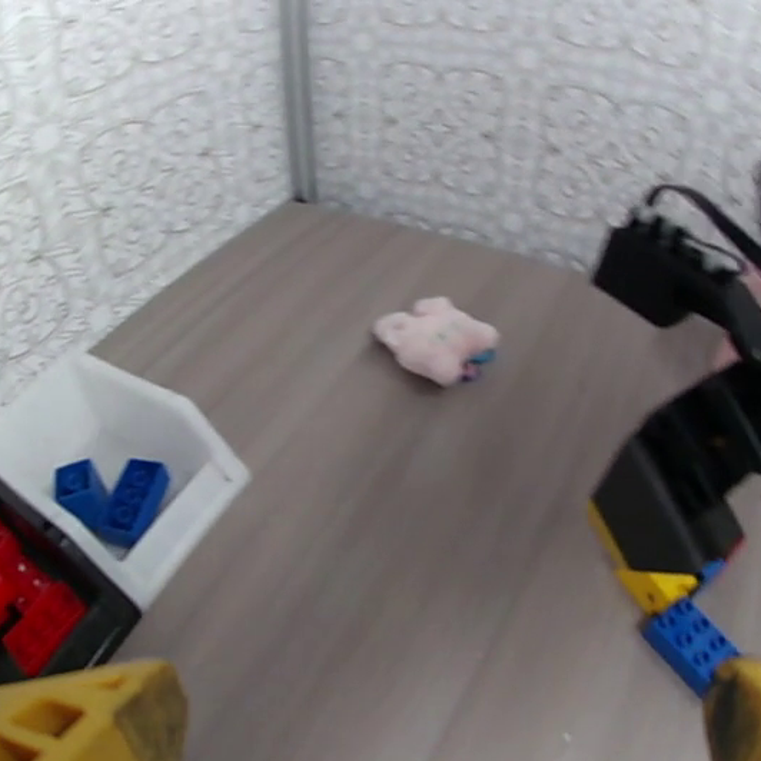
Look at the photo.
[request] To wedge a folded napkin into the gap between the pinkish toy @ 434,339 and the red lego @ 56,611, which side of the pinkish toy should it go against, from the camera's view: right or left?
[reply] Left.
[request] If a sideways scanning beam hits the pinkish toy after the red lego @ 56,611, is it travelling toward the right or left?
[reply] Right.
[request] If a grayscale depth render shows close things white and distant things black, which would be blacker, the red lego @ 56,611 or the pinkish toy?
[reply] The pinkish toy.
